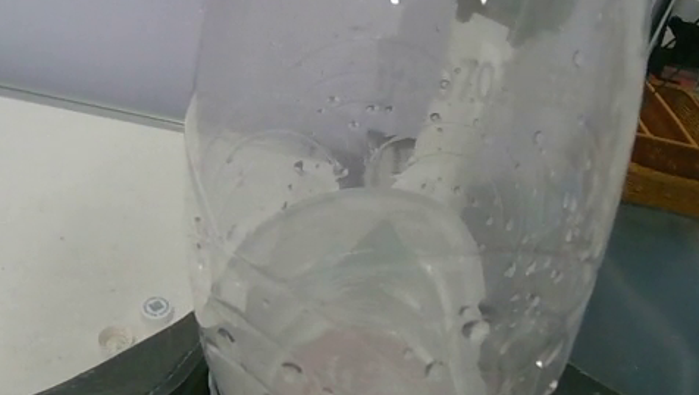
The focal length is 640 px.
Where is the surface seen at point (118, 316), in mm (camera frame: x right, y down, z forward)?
(-221, 114, 616)

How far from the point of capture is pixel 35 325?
1.944 ft

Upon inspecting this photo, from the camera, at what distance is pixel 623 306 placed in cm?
76.5

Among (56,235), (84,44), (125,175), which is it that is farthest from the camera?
(84,44)

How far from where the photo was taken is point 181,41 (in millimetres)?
848

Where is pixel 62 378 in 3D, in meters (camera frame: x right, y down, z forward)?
(-0.250, 0.158, 0.559)

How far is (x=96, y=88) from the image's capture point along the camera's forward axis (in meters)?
0.90

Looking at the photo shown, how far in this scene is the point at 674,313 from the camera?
77.5 centimetres

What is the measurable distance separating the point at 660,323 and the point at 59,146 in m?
0.76

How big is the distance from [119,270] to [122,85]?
0.34 metres

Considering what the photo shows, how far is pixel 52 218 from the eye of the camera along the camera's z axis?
0.69m

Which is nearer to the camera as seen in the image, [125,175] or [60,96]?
[125,175]

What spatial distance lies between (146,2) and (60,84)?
0.622 feet

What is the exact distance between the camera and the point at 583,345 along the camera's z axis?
703 millimetres

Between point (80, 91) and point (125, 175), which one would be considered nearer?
point (125, 175)

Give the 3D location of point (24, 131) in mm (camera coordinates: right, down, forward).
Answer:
(-395, -80, 792)

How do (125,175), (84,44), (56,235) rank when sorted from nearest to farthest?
(56,235) → (125,175) → (84,44)

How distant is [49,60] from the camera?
0.88m

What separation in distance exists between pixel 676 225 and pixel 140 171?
754mm

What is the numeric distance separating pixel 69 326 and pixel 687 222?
2.762ft

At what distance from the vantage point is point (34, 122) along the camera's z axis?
808 mm

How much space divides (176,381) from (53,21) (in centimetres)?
87.4
